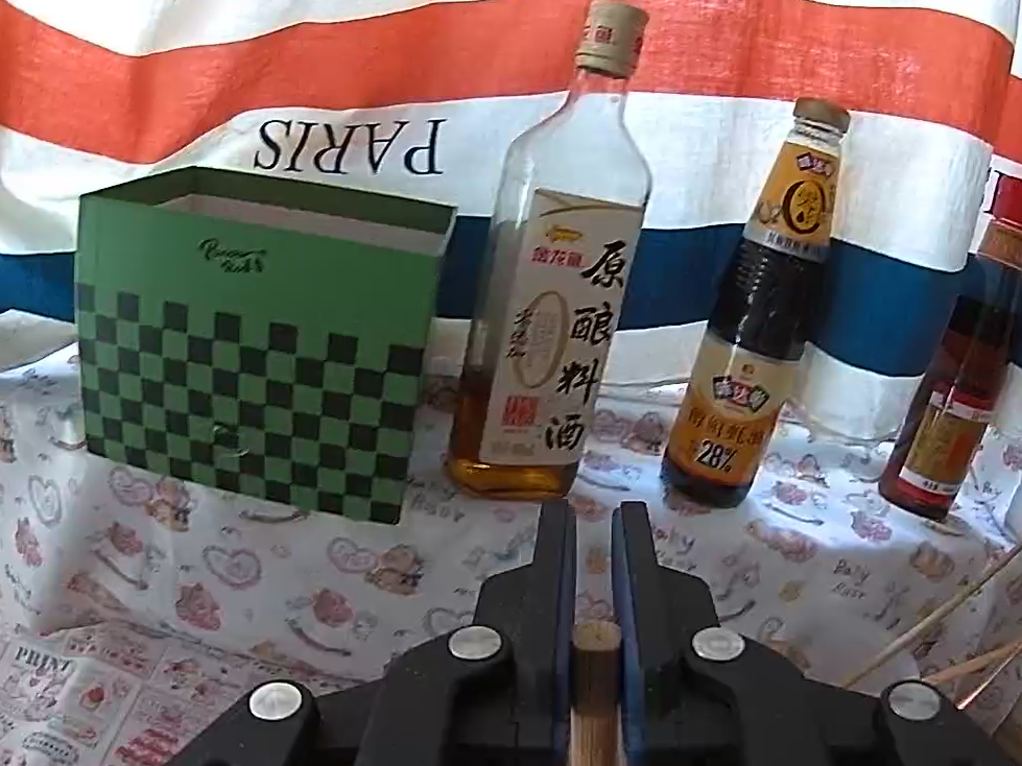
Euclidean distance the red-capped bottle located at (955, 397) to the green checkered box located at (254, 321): 43 cm
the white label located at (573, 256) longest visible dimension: 14 cm
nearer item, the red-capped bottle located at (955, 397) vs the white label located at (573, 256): The white label
